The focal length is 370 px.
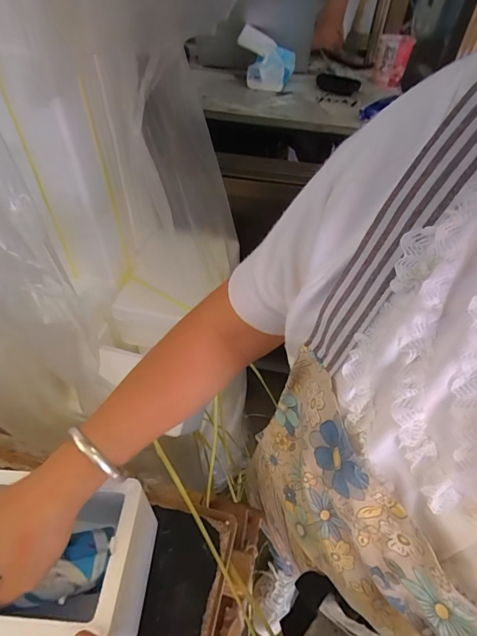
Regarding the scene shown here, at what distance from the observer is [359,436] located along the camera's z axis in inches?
8.75

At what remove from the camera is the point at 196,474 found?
108.8 cm

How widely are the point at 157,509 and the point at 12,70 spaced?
61.9cm

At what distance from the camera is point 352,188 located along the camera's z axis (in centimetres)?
21.4

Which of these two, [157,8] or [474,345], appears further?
[157,8]

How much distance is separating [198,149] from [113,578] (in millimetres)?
793

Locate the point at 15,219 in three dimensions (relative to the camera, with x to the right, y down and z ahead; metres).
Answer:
(-0.219, -0.096, 0.362)

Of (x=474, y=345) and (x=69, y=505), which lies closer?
(x=474, y=345)

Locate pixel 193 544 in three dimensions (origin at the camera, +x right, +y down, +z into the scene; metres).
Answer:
(-0.054, 0.274, 0.447)

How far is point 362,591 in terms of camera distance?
0.278 metres

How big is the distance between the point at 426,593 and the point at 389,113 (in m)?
0.281

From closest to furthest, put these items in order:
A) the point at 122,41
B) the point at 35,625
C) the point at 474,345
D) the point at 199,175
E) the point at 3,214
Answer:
the point at 474,345, the point at 35,625, the point at 3,214, the point at 122,41, the point at 199,175

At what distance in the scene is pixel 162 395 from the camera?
33.8 cm

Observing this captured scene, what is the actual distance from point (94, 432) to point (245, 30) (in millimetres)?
967

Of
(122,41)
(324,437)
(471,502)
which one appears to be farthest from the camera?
(122,41)

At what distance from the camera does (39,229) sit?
381mm

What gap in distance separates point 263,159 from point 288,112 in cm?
11.8

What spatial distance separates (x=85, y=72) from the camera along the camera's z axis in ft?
1.672

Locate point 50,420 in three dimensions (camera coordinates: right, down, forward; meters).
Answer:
(-0.318, 0.174, 0.624)

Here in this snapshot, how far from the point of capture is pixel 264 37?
2.940 feet

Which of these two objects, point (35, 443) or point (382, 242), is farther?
point (35, 443)

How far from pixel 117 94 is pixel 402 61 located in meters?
0.772

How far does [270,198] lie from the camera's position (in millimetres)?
826
